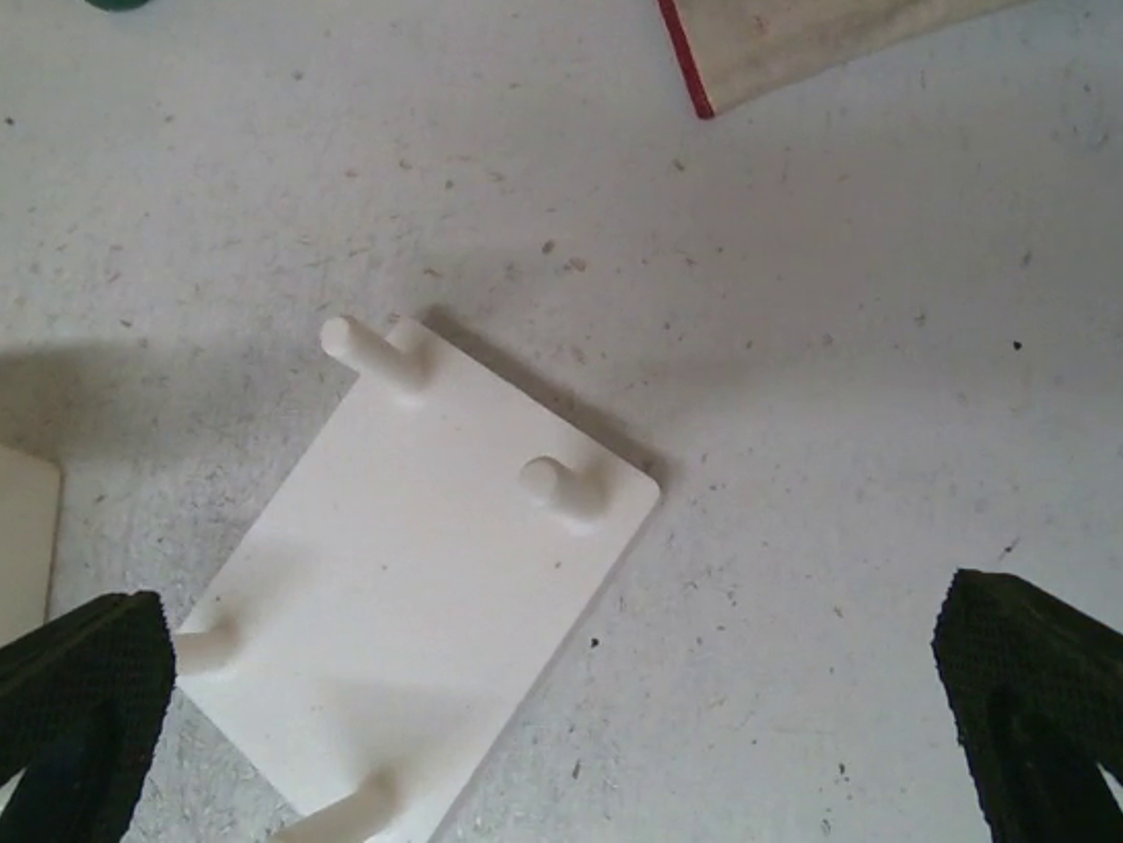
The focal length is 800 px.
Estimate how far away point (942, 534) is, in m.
0.26
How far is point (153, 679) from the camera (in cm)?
9.3
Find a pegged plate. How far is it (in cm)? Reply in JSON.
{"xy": [425, 619], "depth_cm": 27.4}
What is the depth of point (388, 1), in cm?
37.4
